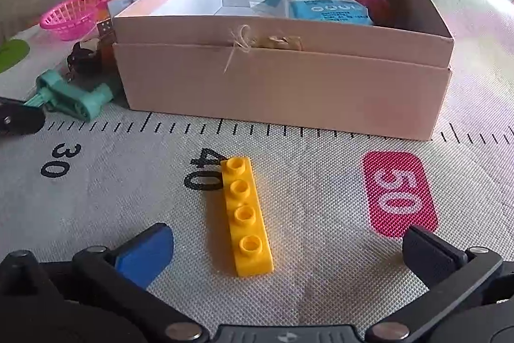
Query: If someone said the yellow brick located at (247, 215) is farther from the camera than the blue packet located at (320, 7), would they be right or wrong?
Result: Wrong.
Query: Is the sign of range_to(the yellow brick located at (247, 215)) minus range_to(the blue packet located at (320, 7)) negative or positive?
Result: Negative.
